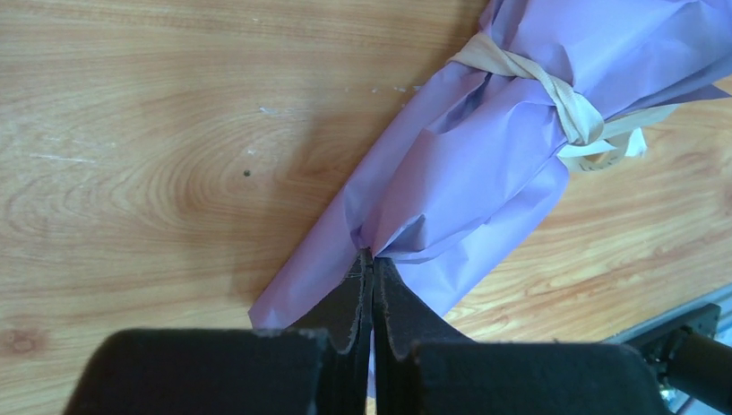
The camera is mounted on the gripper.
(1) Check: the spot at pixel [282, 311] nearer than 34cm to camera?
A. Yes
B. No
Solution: A.
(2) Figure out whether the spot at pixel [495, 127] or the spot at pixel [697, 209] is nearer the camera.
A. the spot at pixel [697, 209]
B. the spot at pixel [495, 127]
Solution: B.
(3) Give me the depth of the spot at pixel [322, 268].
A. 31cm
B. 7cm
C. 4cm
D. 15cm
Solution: D.
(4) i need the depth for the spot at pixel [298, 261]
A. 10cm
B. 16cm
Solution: B.
